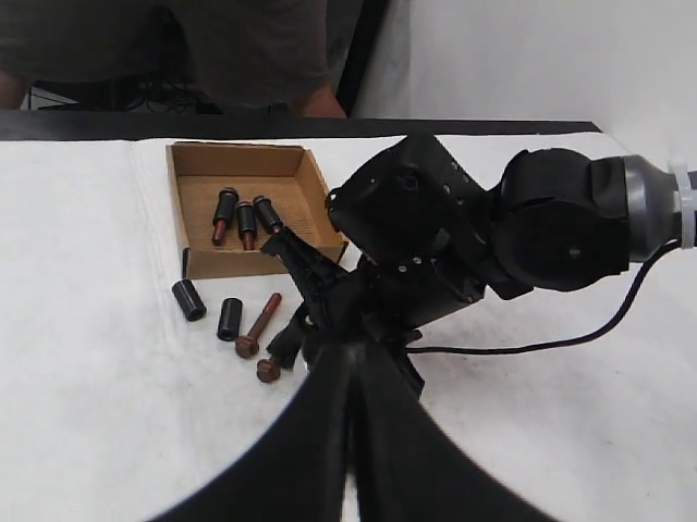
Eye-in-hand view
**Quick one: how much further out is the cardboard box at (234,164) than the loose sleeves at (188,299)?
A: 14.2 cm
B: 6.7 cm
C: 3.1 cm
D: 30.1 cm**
A

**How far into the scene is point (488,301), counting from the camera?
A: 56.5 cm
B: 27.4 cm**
A

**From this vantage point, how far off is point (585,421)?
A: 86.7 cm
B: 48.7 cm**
B

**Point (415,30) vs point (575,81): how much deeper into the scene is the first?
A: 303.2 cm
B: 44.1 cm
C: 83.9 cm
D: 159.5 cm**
B

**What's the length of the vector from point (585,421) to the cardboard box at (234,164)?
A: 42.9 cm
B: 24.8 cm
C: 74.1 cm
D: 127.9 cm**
A

